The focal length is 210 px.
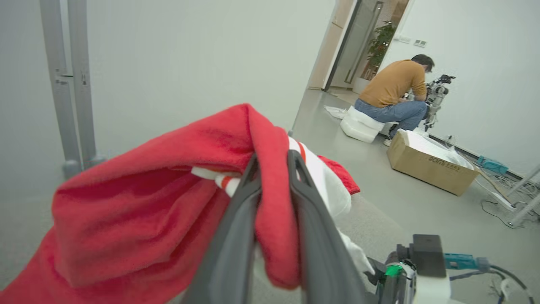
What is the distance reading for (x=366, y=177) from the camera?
1569 mm

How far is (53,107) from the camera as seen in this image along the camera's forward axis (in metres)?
0.50

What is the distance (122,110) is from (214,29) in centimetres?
39.2

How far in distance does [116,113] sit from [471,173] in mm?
2259

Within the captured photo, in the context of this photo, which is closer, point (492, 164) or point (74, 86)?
point (74, 86)

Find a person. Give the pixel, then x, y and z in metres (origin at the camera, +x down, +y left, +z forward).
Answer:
(396, 90), at (-0.517, -1.206, 1.936)

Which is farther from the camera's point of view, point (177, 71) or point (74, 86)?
point (177, 71)

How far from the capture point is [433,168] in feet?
5.36

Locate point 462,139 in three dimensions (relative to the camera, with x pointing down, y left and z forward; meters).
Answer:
(-0.091, -2.776, 2.872)

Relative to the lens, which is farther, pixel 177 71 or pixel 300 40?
pixel 300 40

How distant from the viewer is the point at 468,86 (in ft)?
8.78

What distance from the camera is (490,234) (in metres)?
1.29

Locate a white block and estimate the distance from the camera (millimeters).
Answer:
(358, 126), 2143 millimeters

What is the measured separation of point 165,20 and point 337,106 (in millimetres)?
3110

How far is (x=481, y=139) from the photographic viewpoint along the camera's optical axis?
2.74 meters

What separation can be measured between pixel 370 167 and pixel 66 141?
6.084ft

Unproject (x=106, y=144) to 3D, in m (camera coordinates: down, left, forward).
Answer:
(-0.004, 0.514, 0.634)

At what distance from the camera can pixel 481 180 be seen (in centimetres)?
208.7

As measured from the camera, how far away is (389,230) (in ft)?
1.74

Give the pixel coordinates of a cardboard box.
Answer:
(426,171)
